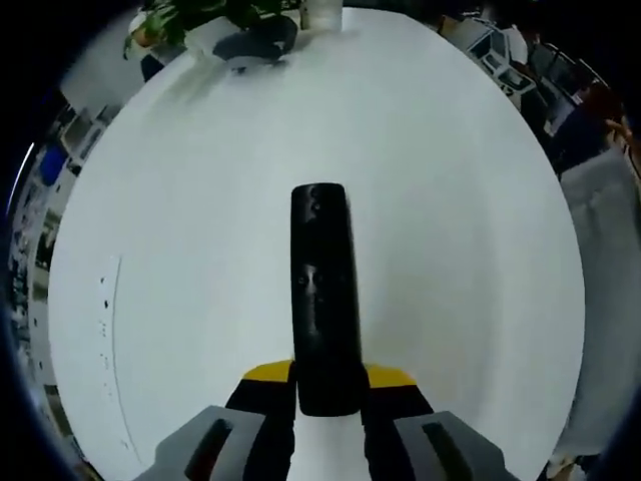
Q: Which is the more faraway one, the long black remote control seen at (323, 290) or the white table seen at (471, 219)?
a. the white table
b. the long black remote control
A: a.
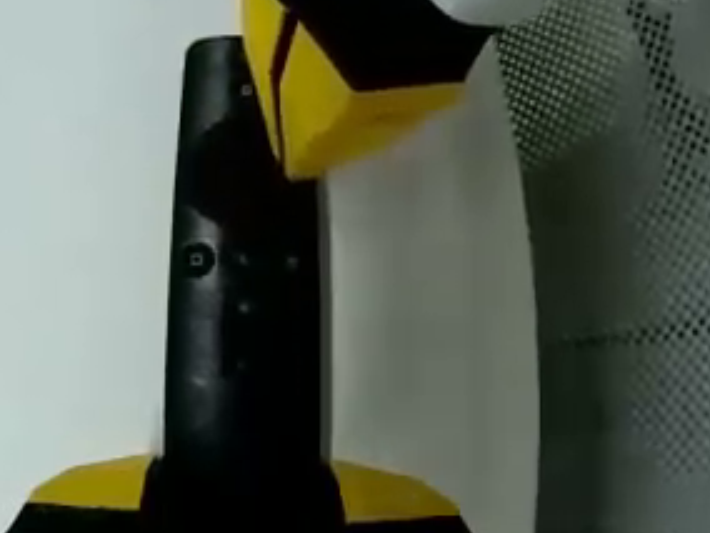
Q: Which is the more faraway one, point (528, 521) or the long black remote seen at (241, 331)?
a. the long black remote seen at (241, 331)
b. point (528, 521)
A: b.
